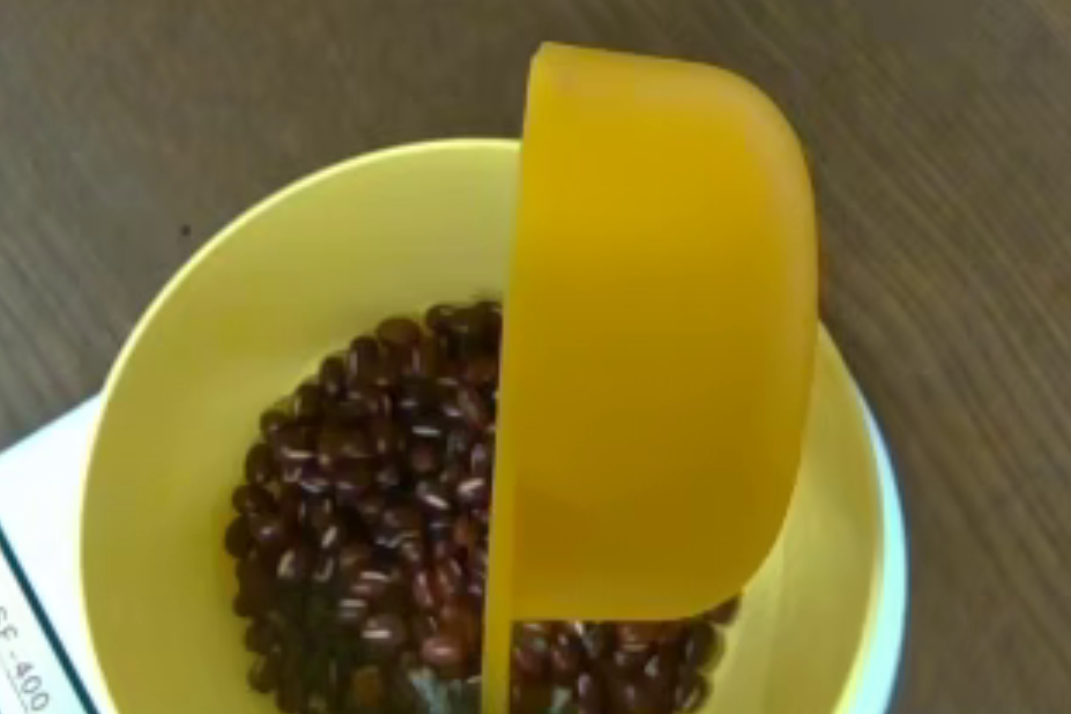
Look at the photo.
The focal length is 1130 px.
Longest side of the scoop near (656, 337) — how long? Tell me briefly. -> Estimated 2.3 in.
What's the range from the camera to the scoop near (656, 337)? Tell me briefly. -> 4.2 in from the camera.
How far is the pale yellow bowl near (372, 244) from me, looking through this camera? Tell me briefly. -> That's 7.8 in.
